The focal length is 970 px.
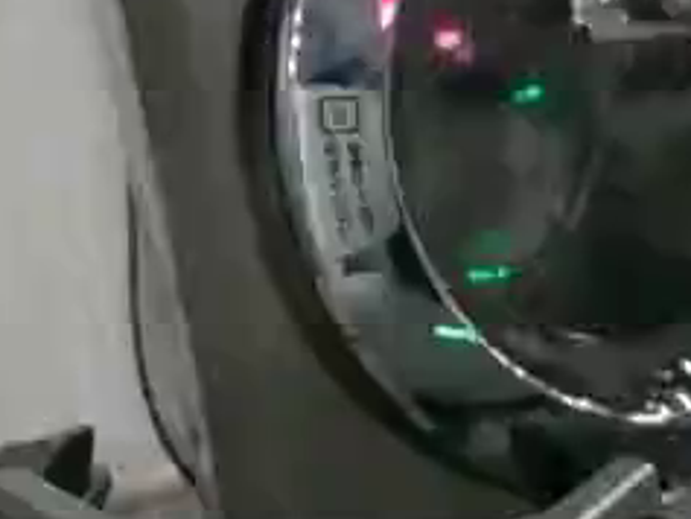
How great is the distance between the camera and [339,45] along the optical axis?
610 millimetres

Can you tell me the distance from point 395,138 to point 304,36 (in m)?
0.09

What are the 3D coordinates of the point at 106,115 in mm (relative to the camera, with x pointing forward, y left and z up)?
(1347, 343, 206)

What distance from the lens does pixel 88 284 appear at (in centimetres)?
135.1

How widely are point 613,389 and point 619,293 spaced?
78 mm

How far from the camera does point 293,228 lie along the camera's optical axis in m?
0.62

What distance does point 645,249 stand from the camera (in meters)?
0.72

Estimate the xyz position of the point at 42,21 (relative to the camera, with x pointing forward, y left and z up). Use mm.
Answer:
(1314, 428, 335)

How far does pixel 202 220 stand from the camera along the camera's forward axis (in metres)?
0.63

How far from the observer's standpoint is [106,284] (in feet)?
4.46

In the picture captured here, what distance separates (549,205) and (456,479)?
206mm

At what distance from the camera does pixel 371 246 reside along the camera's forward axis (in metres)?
0.62

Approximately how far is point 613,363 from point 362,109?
25.5 cm

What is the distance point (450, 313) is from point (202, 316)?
6.44 inches

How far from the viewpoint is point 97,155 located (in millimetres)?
1348

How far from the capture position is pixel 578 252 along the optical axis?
2.344 ft

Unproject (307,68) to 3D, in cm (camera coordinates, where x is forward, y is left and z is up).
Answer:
(60.5, 2.5, 12.1)
